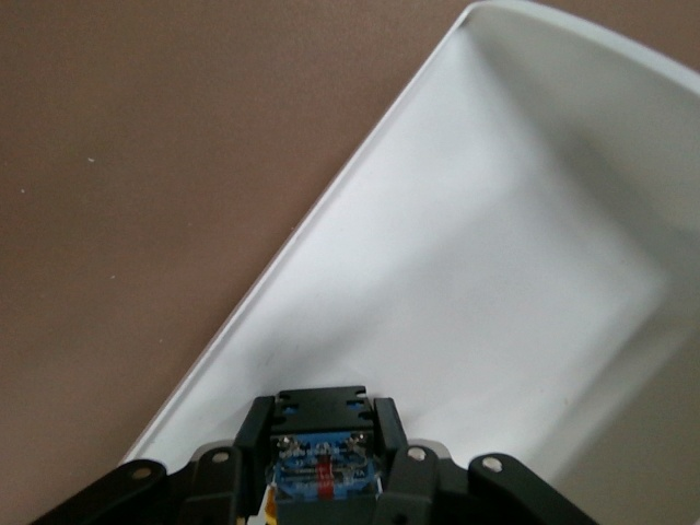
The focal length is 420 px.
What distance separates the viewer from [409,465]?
11.0cm

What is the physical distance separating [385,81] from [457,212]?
0.10m

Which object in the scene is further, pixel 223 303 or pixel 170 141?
pixel 223 303

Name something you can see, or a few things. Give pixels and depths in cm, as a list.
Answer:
- blue-based button (325, 469): 13.2 cm
- white drawer (481, 275): 16.2 cm

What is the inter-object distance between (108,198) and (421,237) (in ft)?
0.53

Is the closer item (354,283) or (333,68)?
(354,283)

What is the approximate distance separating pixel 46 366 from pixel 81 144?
0.396 feet

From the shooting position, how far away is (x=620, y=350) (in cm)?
17.4

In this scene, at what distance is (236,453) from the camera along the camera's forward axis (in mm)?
118

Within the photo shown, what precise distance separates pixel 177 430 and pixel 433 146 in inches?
5.48

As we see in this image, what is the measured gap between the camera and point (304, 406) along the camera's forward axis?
0.483 feet

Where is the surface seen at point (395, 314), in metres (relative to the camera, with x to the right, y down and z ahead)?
(0.016, 0.019, 0.160)

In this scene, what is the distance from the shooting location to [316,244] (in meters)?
0.15

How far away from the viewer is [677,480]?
17.5 centimetres

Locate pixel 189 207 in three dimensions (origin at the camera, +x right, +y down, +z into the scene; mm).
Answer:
(-84, -30, 218)

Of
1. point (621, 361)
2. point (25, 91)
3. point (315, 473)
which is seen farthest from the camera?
point (25, 91)

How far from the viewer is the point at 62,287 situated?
0.717ft

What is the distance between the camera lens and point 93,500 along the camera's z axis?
0.318 ft
